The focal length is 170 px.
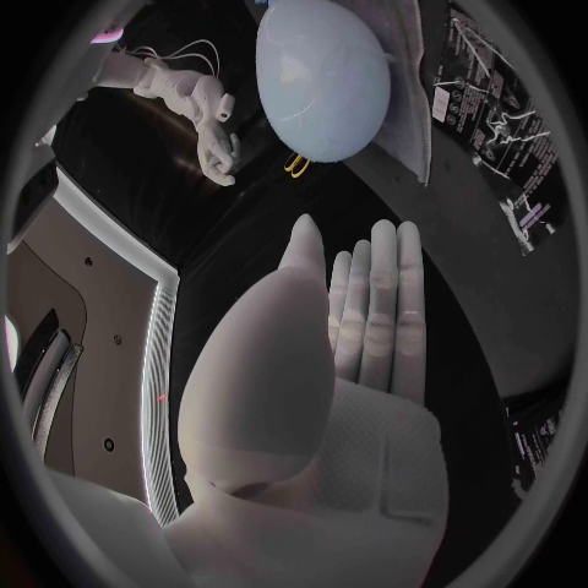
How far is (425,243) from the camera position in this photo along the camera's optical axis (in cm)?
26.0

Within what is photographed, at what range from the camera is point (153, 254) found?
1.256 metres

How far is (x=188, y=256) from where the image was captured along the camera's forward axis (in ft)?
4.791

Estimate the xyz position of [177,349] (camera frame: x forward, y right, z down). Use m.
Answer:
(1.140, -0.983, 0.368)

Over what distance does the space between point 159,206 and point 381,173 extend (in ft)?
5.153

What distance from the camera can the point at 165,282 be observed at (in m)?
1.329

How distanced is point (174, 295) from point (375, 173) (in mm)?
1740

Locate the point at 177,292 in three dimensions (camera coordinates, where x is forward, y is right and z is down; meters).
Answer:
(1.390, -1.169, -0.019)

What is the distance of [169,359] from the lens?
1.127 m

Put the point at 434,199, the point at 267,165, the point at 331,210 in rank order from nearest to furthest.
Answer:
the point at 434,199
the point at 331,210
the point at 267,165

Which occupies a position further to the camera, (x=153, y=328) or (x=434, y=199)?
(x=153, y=328)

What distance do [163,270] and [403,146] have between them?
1.869 m

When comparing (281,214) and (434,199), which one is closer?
(434,199)

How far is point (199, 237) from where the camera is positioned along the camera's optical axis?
138.7cm

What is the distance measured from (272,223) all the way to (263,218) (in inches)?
3.83

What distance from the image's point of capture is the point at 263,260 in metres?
0.943

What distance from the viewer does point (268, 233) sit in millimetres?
993

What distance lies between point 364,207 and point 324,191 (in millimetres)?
269

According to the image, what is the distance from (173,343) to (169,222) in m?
0.863

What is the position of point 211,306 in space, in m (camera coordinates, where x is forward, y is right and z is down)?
(1.060, -0.583, 0.068)

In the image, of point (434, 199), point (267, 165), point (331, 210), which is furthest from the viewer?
point (267, 165)

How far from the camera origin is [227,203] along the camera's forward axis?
1.278 meters
